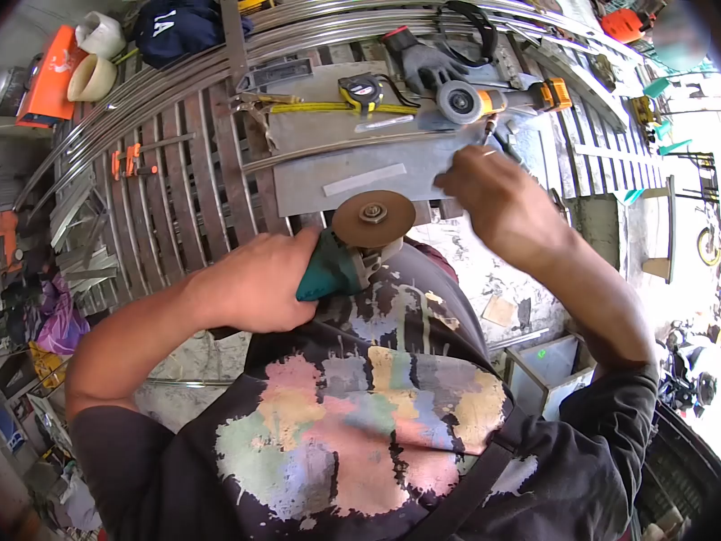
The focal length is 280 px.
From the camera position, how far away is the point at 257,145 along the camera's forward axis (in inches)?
21.00

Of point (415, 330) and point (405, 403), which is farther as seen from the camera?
point (415, 330)

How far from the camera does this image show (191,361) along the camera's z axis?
158.5cm

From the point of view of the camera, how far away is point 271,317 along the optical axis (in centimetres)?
25.0

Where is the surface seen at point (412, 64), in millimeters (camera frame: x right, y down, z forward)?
(121, -452, 479)

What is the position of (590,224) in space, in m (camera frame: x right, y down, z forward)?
(1.488, -0.302, 1.314)

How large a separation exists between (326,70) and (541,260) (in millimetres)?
574

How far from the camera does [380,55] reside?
1.639 feet

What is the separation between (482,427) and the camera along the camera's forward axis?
0.189m

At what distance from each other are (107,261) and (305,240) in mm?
736

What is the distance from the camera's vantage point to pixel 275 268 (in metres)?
0.246

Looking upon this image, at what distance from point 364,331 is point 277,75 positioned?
575 mm

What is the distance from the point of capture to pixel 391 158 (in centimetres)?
56.4

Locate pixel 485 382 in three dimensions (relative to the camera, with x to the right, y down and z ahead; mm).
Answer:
(122, 106, 232)

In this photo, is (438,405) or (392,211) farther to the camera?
(392,211)

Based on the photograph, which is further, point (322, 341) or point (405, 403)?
point (322, 341)

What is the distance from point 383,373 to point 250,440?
0.453 feet

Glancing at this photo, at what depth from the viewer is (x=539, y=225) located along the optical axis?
194 millimetres

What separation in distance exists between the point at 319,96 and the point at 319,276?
17.76 inches

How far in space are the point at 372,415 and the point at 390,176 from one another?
492mm

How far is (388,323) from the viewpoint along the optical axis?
288 millimetres
